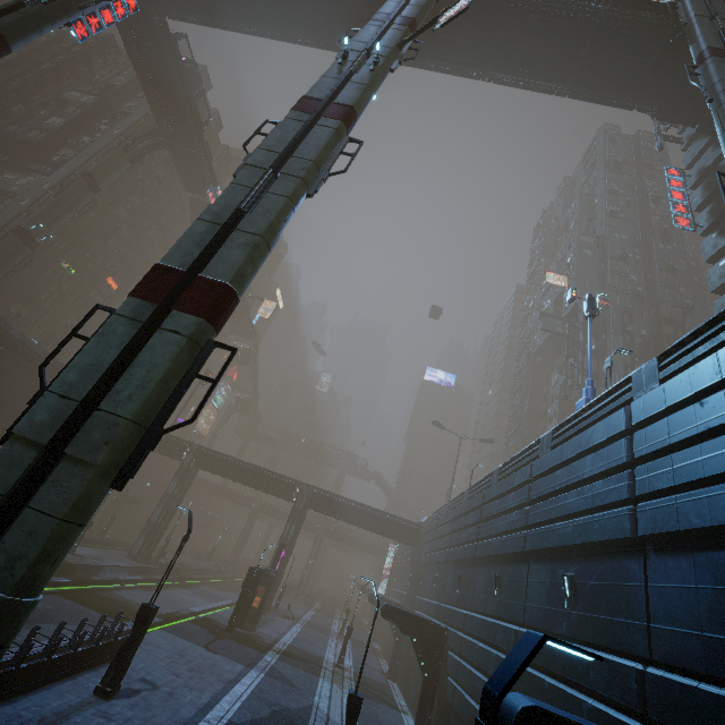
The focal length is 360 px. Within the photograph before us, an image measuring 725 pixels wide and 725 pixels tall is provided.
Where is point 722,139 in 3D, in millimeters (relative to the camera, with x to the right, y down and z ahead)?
(13813, -8549, 13922)

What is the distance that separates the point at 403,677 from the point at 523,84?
153ft

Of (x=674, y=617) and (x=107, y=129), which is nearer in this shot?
(x=674, y=617)

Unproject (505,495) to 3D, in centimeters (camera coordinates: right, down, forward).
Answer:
(696, 646, 1759)

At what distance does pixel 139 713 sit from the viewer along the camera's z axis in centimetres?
1127

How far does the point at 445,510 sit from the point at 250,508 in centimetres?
5214

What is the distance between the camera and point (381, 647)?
1613 inches

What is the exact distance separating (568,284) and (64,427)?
179ft

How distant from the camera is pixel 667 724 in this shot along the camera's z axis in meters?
6.31

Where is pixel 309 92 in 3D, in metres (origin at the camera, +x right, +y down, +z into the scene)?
(-1.94, -9.97, 13.38)

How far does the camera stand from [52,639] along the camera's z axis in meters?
10.9

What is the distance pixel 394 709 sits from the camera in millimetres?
21219

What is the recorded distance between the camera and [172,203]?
2256 inches

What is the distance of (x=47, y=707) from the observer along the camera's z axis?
9.88m

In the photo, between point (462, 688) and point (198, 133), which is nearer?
point (462, 688)

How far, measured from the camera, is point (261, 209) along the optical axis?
10062mm

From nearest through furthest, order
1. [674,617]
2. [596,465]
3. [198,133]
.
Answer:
[674,617], [596,465], [198,133]

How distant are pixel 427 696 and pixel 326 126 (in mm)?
25849

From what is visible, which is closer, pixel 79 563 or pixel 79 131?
pixel 79 563

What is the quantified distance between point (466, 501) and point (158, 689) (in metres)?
19.2

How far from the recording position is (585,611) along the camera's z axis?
31.5ft

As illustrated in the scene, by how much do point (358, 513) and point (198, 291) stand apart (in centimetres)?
3522

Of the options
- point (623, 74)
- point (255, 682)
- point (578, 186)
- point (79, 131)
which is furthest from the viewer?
point (578, 186)
